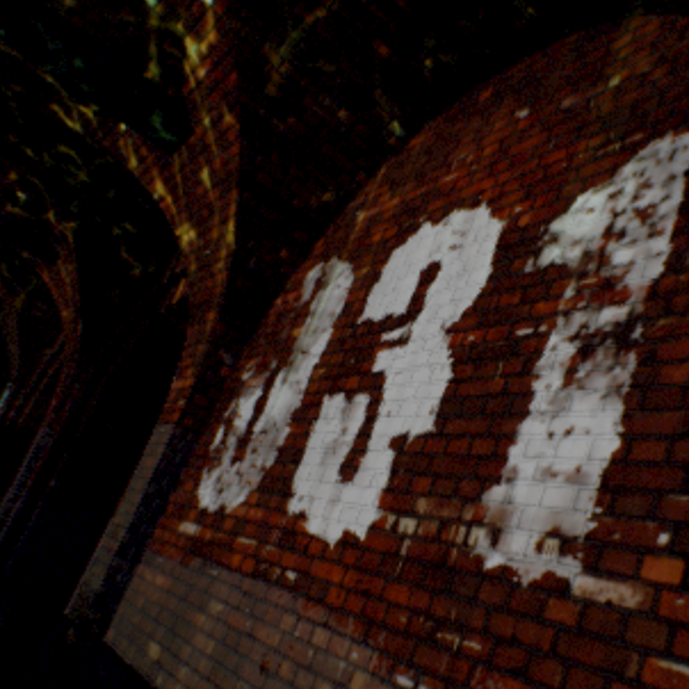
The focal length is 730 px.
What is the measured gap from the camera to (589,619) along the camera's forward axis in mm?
2077

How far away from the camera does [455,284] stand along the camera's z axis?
3.72 metres

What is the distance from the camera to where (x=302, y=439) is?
4.24 meters

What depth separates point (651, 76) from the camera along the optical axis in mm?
3248

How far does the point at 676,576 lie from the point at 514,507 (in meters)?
0.72

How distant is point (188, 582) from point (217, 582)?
412 millimetres

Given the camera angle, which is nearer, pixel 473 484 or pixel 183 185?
pixel 473 484

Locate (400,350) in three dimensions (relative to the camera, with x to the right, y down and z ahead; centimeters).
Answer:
(31, 4, 384)

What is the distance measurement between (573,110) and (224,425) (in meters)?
3.18

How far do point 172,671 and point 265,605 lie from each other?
0.89 metres

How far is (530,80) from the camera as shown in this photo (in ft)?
13.8

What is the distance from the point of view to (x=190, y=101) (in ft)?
18.6

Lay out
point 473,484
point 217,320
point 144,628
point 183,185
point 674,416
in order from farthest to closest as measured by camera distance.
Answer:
point 183,185 > point 217,320 > point 144,628 > point 473,484 > point 674,416

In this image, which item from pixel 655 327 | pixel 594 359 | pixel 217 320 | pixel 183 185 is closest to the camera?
pixel 655 327

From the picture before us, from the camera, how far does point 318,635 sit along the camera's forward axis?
3.15 meters

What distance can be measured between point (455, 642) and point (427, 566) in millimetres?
367

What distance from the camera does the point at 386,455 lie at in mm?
3434

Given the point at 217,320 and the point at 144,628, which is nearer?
the point at 144,628

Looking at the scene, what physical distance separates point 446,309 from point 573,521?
1.57m

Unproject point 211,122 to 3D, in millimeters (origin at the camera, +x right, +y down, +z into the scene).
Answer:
(-946, -1600, 5564)

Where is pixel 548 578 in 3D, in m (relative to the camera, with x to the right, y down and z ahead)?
(0.67, 0.77, 2.28)

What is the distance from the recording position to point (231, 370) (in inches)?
227
